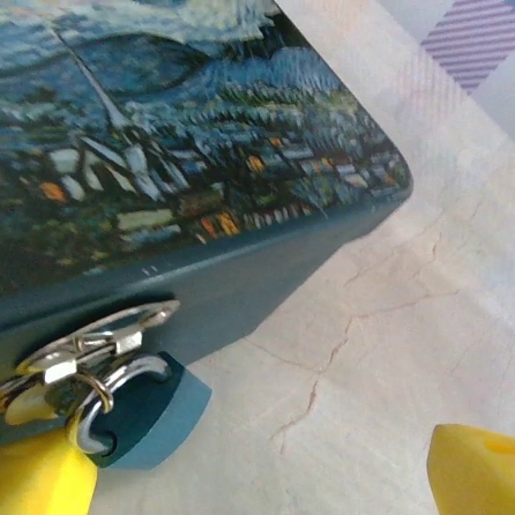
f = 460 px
left or right the padlock near x=151, y=419: left
